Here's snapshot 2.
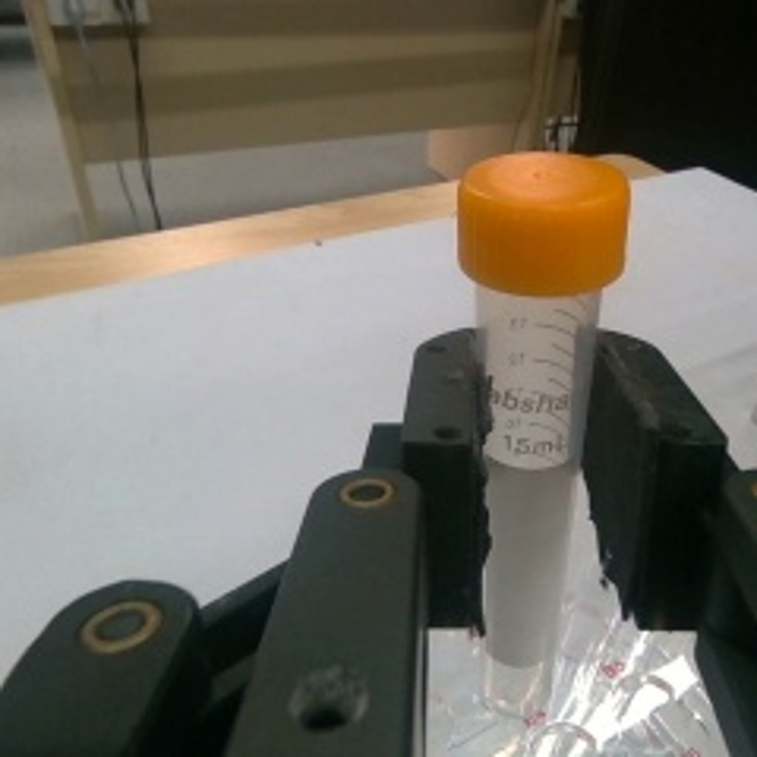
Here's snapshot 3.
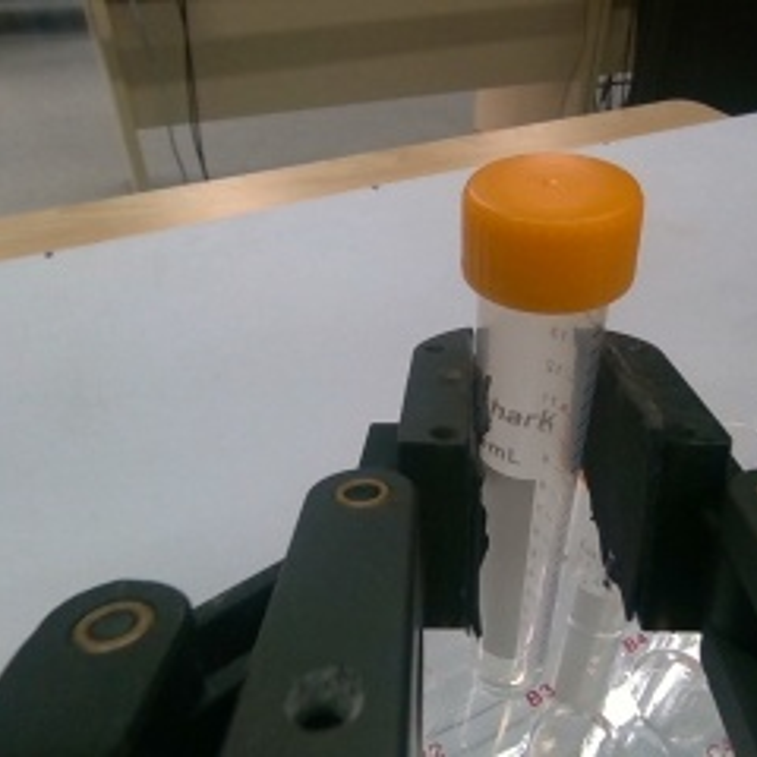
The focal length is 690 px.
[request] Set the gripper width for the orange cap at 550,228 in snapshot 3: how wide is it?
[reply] 1.9 cm
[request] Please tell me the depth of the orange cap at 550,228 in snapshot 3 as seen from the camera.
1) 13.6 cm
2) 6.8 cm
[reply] 2
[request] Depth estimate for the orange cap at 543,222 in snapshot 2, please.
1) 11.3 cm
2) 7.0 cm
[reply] 2
